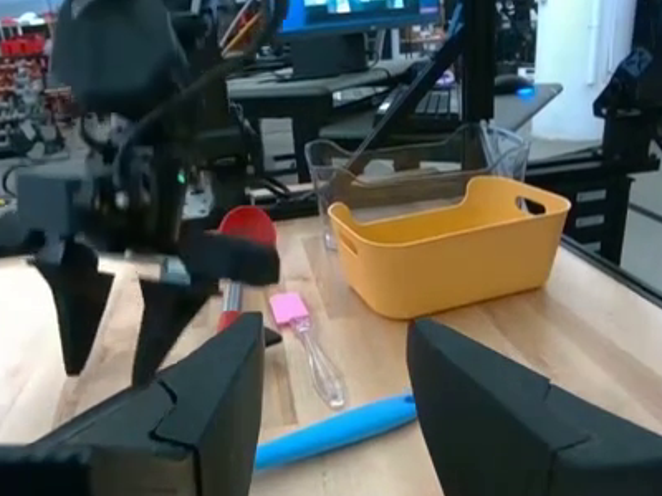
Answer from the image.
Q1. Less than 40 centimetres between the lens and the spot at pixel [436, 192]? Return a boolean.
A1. false

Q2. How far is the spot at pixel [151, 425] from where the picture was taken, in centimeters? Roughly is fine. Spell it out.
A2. six centimetres

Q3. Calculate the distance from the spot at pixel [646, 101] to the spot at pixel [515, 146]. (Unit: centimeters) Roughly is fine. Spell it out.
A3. twenty-three centimetres

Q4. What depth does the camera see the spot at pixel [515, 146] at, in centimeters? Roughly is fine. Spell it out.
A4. seventy-one centimetres

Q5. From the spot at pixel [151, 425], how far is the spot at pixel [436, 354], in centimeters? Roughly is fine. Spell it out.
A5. five centimetres

